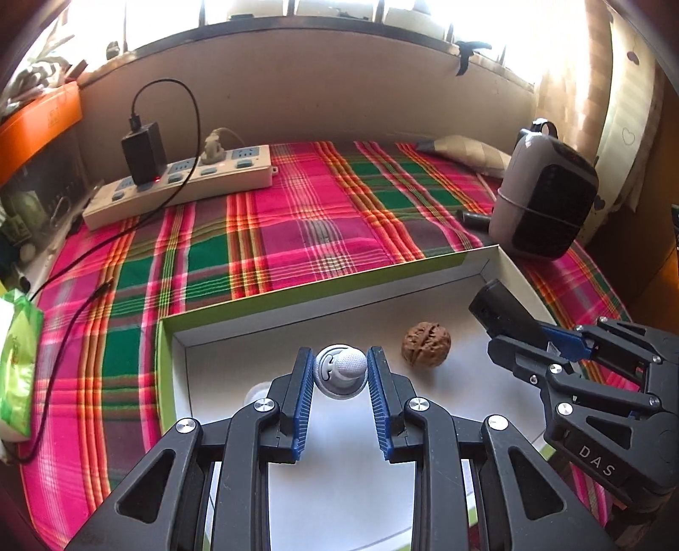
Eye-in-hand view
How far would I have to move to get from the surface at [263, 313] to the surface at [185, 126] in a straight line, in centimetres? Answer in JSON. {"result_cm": 37.2}
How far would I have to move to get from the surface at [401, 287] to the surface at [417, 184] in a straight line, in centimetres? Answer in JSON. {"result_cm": 19.5}
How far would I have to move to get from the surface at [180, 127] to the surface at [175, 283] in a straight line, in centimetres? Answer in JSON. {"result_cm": 30.6}
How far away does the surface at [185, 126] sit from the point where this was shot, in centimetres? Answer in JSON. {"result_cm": 30.2}
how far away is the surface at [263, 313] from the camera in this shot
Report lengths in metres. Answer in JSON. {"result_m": 0.142}
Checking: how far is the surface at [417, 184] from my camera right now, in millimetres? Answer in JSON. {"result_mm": 303}
